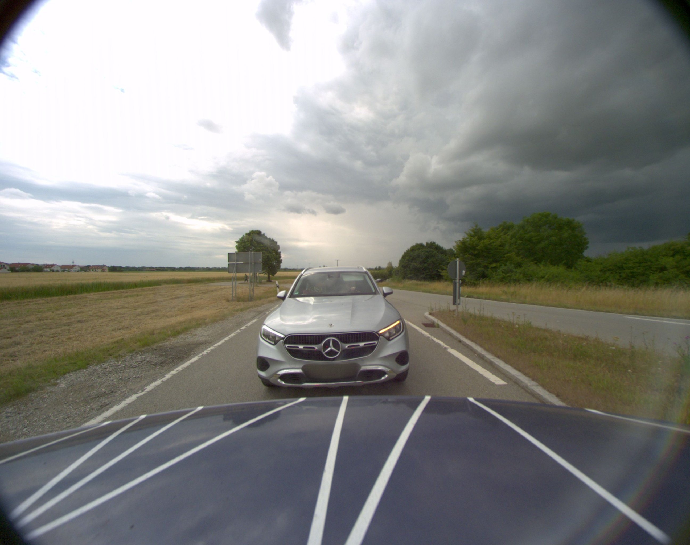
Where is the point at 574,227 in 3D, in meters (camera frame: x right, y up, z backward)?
(22.79, 4.72, -24.23)

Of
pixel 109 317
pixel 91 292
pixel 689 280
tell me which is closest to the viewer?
pixel 109 317

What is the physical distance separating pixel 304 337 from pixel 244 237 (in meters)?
38.6

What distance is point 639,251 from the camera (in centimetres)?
1753

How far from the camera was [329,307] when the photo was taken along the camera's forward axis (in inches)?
148

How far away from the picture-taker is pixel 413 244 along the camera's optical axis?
53.4 meters

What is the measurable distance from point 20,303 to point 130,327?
1226cm

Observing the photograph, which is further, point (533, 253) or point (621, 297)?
point (533, 253)

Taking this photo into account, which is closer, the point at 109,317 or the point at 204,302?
the point at 109,317

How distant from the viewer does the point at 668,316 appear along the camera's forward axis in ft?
30.0

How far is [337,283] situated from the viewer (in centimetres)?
431

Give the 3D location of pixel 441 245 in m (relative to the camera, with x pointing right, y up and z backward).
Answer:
(19.45, 6.17, -49.76)

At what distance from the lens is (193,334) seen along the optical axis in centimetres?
665

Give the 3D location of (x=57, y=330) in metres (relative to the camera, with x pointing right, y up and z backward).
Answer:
(-9.36, -1.79, -7.86)

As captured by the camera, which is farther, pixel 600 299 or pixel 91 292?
pixel 91 292

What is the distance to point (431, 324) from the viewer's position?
688 centimetres

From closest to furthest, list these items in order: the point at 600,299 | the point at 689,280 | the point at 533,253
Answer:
1. the point at 600,299
2. the point at 689,280
3. the point at 533,253

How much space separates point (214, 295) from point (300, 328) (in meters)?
18.4

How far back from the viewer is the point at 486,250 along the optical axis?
75.2 feet

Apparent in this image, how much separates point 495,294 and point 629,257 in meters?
10.8

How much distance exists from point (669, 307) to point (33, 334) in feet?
74.1

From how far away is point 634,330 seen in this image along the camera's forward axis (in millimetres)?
6596

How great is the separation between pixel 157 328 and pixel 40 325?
463cm
